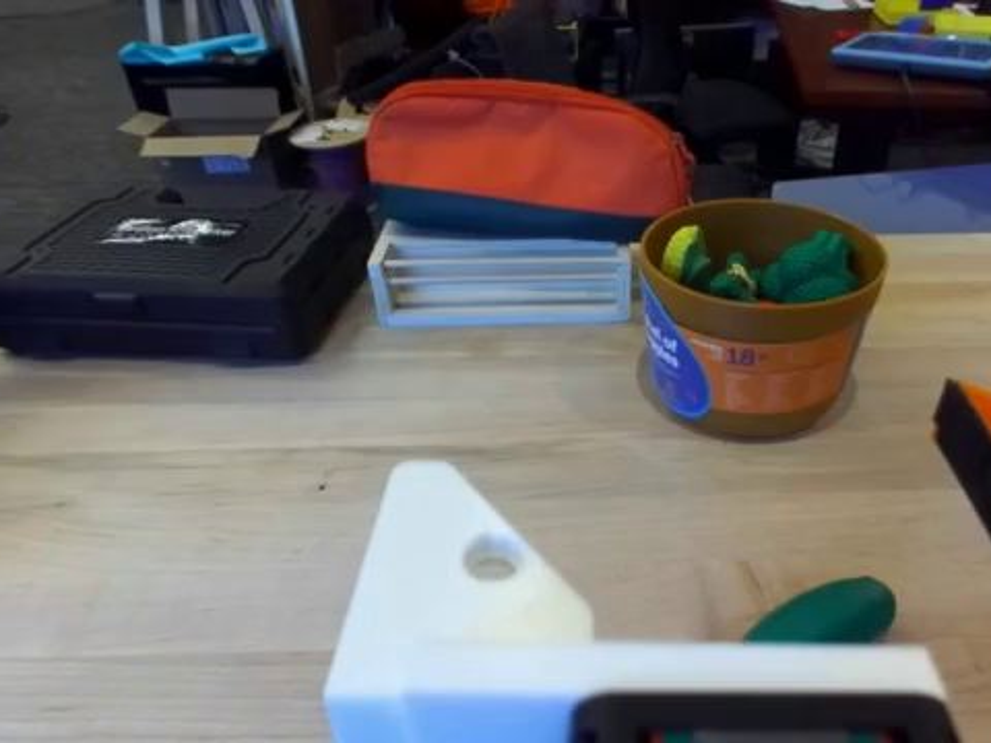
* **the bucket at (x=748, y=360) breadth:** 4.7 inches
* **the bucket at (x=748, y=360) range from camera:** 15.9 inches
